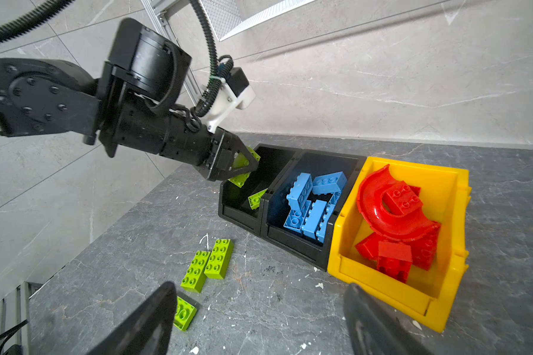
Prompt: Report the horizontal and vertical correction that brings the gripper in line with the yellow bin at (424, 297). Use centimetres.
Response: 17.3 cm to the right, then 11.1 cm down

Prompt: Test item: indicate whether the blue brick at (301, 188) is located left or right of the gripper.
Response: right

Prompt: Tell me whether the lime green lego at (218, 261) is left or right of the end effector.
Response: left

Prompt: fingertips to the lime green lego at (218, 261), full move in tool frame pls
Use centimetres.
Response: 7.1 cm to the left, then 19.6 cm down, then 19.1 cm forward

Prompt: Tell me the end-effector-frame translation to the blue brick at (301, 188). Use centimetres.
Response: 7.7 cm to the right, then 8.9 cm down, then 24.9 cm forward

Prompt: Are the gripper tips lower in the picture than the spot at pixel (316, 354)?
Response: no

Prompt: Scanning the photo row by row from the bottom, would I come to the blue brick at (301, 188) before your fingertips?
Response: no

